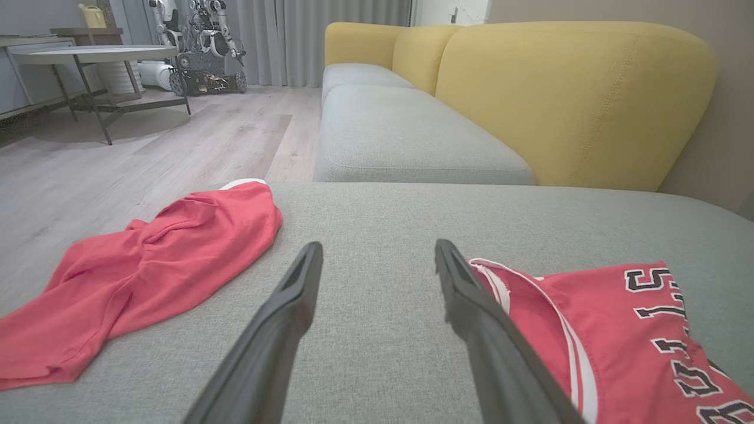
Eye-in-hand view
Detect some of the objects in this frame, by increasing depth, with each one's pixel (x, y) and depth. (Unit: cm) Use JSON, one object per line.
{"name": "red basketball jersey", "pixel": [617, 340], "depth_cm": 21.6}
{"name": "red cloth", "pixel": [110, 286], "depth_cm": 23.7}
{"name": "yellow and gray sofa", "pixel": [609, 105], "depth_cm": 60.4}
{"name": "round coffee table", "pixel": [82, 56], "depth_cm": 133.3}
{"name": "yellow pitcher", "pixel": [93, 16], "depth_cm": 207.2}
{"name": "white ribbed bin", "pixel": [115, 75], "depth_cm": 240.2}
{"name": "white cylinder", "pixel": [155, 73], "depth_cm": 268.7}
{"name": "wheeled robot", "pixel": [198, 66], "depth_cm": 271.1}
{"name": "gray curtain", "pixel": [283, 40], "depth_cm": 320.8}

